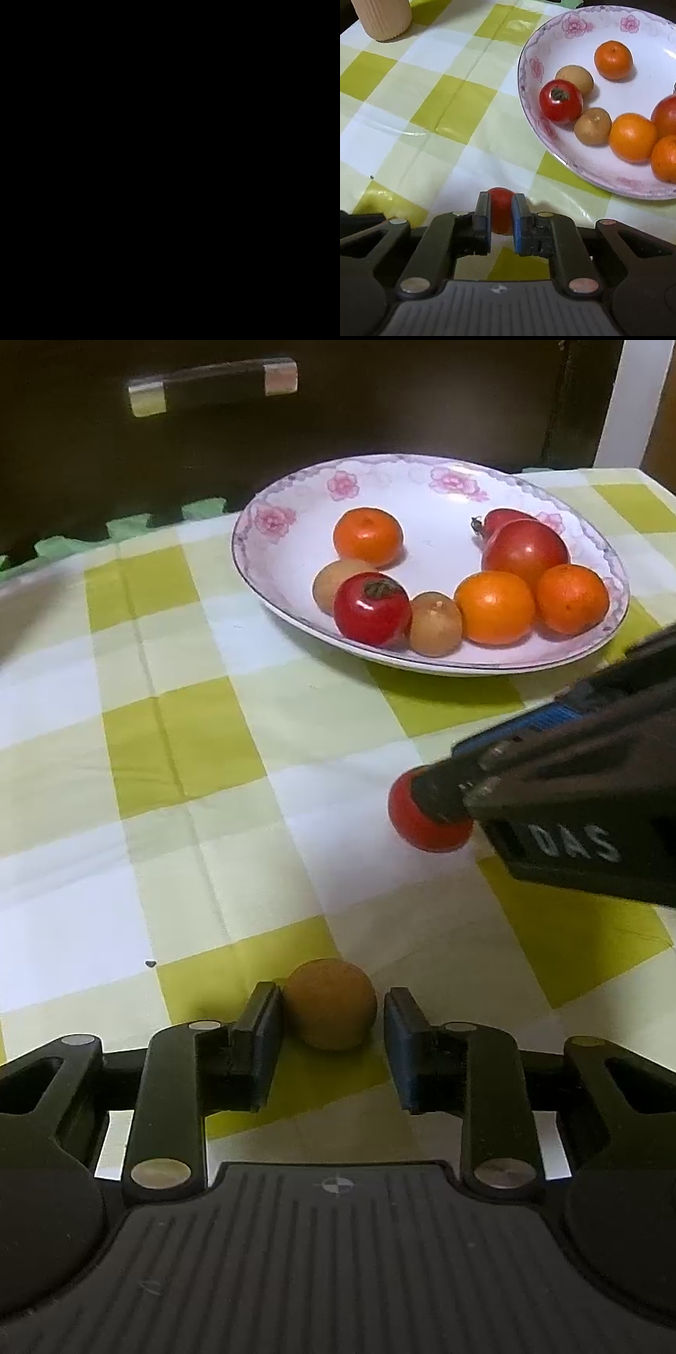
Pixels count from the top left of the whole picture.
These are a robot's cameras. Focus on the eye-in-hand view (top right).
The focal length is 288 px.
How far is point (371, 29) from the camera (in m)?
0.27
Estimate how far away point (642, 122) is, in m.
0.17
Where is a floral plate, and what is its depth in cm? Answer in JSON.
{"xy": [535, 51], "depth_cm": 22.2}
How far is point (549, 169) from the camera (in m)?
0.20
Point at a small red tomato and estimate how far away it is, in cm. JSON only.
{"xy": [501, 207], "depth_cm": 13.8}
